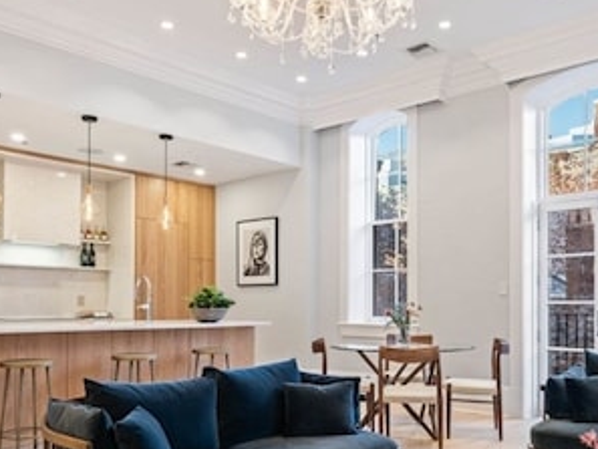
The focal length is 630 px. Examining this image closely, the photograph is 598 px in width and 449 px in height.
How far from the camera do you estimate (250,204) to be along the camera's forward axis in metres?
8.97

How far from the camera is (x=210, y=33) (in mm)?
6363

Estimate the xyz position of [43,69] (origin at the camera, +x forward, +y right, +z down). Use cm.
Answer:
(598, -224, -133)

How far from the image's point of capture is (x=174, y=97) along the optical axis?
6.98m

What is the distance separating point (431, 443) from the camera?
4989 millimetres

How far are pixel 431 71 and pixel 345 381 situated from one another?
4.33 meters

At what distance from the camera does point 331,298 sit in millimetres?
8048

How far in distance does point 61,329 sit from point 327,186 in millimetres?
3927

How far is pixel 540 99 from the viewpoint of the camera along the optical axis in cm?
651

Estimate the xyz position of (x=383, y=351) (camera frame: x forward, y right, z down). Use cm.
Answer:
(508, 71, 106)

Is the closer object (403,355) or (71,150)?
(403,355)

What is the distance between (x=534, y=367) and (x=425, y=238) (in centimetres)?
184

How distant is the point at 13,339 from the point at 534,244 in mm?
4958

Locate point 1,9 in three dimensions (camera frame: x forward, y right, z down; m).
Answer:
(5.68, -2.44, -1.74)

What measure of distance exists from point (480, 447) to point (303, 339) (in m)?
3.56

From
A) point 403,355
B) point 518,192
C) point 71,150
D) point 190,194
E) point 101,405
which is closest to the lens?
point 101,405

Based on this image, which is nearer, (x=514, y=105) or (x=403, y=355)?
(x=403, y=355)

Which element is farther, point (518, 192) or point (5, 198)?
point (5, 198)

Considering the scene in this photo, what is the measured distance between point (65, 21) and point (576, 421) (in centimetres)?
535

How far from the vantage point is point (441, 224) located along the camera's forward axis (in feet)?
22.8

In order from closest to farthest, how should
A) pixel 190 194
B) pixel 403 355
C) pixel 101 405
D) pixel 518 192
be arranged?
pixel 101 405, pixel 403 355, pixel 518 192, pixel 190 194

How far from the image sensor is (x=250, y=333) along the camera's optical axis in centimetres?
729

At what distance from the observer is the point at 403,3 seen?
4.05 meters
